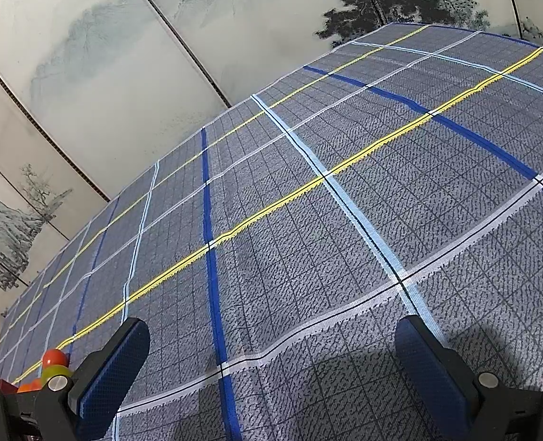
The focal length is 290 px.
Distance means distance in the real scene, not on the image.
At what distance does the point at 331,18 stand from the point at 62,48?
744mm

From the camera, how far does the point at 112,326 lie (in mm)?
231

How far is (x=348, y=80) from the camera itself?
323 mm

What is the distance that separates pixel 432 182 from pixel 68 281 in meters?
0.50

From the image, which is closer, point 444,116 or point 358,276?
point 358,276

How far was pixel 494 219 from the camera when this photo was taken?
0.378ft

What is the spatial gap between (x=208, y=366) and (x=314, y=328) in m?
0.07

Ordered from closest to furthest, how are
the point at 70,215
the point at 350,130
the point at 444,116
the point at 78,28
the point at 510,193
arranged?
the point at 510,193, the point at 444,116, the point at 350,130, the point at 78,28, the point at 70,215

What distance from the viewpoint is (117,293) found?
0.868ft

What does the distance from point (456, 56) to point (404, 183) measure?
8.69 inches

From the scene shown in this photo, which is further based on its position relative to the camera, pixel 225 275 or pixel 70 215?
pixel 70 215

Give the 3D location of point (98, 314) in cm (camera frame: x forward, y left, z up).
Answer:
(25.9, 18.4, -9.8)

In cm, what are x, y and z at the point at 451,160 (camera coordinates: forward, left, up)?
(15.6, -11.3, 3.9)

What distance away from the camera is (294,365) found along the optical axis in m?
0.12

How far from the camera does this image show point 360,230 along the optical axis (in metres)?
0.16

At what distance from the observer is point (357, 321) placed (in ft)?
0.40

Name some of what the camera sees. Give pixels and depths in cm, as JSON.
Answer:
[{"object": "fruits", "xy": [53, 361], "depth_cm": 21.1}]

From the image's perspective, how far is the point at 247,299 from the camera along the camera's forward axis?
0.562 feet
